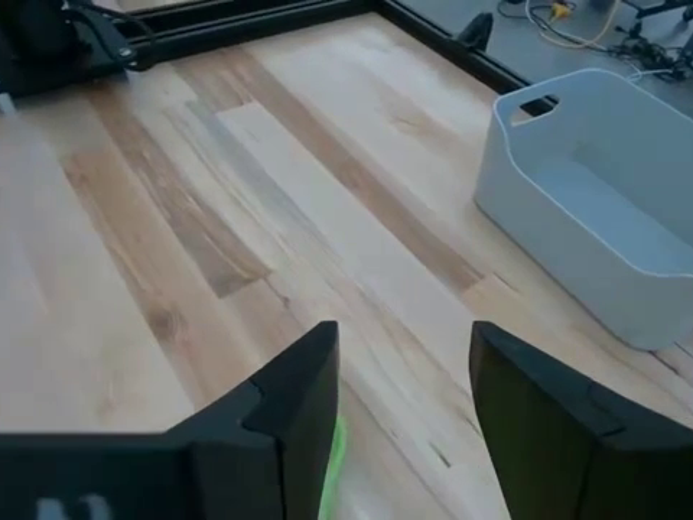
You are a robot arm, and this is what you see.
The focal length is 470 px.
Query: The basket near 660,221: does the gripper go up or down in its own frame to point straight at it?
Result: Shift down.
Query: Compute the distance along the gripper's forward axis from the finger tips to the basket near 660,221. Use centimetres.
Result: I'd say 27.5 cm.
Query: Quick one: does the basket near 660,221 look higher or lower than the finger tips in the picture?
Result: The basket near 660,221 is higher in the picture.
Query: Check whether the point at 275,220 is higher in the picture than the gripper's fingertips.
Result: Yes.
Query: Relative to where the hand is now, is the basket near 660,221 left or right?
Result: right
